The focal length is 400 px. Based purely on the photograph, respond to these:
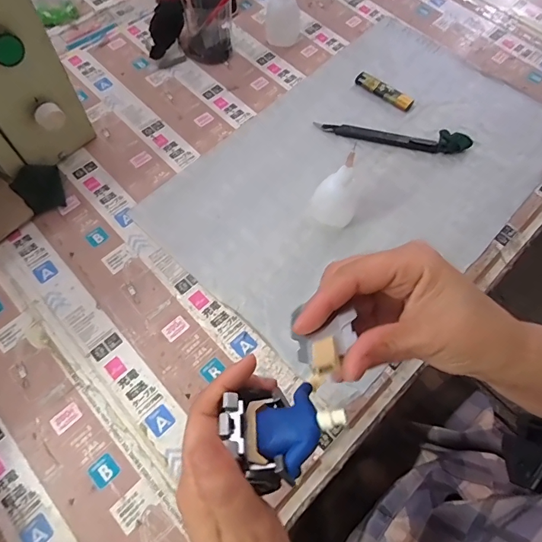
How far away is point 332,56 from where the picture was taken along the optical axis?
540mm

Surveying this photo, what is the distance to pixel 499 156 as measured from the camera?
0.47 metres

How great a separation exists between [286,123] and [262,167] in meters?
0.08

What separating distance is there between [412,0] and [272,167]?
0.38 m

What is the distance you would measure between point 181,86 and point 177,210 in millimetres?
197

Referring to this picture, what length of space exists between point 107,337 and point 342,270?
257 millimetres

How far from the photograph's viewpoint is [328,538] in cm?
42.7

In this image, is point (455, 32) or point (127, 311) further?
point (455, 32)

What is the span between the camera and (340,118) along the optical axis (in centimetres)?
48.7

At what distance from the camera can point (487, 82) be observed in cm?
52.7

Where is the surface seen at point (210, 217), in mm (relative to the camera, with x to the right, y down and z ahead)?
(-65, -57, 421)

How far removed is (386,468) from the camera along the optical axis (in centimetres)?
45.2

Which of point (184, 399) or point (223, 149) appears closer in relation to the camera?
point (184, 399)

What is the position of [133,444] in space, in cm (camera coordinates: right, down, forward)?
(-11.4, 14.4, 33.4)

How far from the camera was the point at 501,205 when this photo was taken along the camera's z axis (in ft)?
1.47

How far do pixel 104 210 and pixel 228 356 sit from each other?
0.696 feet

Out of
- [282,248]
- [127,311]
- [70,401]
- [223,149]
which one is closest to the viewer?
[70,401]

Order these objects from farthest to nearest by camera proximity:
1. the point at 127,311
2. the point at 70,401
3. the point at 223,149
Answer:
the point at 223,149
the point at 127,311
the point at 70,401

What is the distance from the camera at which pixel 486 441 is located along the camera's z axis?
424 millimetres

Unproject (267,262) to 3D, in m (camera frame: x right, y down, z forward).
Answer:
(-0.004, -0.009, 0.408)

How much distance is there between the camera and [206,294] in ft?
1.29

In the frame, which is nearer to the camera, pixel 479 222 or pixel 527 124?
pixel 479 222

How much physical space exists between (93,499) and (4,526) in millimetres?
65
